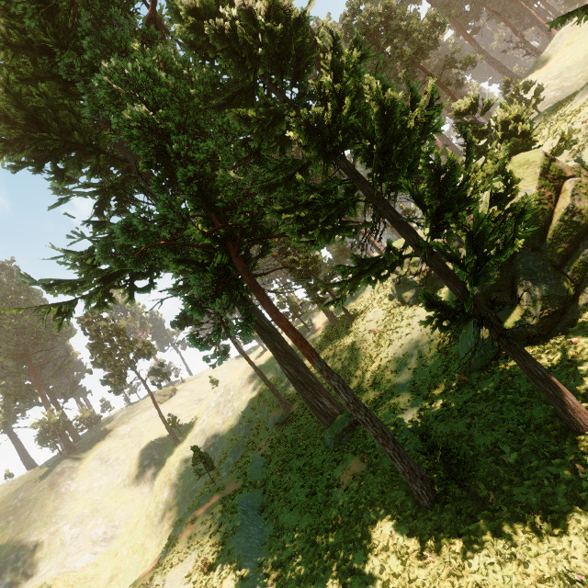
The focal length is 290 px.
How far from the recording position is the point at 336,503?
15148mm

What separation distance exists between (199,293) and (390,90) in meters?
11.6

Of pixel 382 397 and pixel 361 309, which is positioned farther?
pixel 361 309

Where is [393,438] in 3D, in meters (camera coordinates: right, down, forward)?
(4.29, 6.23, 12.66)

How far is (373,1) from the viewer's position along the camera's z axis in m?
52.4

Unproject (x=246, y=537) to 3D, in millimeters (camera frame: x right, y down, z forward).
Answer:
(-2671, 13768, 16594)

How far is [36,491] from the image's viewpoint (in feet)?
158

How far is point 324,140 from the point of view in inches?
383

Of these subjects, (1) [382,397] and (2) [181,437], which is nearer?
(1) [382,397]

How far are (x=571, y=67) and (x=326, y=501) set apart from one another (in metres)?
52.6

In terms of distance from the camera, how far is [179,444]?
42.5m

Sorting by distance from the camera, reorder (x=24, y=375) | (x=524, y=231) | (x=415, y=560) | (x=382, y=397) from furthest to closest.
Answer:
1. (x=24, y=375)
2. (x=382, y=397)
3. (x=415, y=560)
4. (x=524, y=231)

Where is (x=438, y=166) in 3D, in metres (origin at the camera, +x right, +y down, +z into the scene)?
(3.91, -3.44, 7.95)

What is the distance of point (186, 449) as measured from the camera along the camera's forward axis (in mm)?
39938

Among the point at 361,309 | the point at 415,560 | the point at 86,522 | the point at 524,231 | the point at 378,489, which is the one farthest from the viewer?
the point at 86,522

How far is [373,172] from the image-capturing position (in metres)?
9.54

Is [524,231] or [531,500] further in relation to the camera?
[531,500]

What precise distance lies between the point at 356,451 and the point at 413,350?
8.36 m

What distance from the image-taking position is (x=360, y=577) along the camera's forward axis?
1127cm

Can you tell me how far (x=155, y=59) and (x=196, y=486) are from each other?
129 ft

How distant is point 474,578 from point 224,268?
16.6 metres

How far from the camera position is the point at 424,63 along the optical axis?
5700 cm

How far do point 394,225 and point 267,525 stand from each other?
1817 centimetres
